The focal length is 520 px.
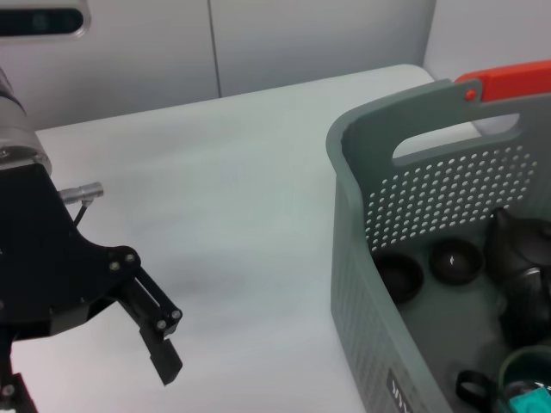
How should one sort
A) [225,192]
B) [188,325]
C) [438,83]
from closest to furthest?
[438,83]
[188,325]
[225,192]

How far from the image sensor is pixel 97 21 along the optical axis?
641mm

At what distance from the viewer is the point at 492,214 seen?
1.612 ft

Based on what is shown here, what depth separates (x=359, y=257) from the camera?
0.305 m

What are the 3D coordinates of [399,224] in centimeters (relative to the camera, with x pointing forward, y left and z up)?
(46.7, -10.7, -1.3)

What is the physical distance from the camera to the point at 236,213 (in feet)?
1.803

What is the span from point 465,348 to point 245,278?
0.658 ft

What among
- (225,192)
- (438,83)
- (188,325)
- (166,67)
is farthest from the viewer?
(166,67)

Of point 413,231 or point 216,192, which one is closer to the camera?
point 413,231

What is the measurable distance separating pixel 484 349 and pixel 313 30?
471 millimetres

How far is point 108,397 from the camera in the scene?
41.9cm

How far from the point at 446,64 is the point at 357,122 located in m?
0.402

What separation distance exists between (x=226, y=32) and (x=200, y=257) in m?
0.328

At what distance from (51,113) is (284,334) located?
479mm

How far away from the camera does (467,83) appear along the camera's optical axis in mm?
382

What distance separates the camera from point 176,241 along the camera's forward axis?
526mm

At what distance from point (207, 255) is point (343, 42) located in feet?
1.286

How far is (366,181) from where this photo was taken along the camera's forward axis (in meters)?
0.409

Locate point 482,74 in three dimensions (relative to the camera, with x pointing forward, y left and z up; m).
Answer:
(0.386, -0.148, 0.100)

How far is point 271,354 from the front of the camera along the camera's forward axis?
43.9 cm

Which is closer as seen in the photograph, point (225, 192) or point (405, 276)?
point (405, 276)

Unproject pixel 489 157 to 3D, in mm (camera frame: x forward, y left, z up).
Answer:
(441, -175, 45)

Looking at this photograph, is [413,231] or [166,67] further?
[166,67]
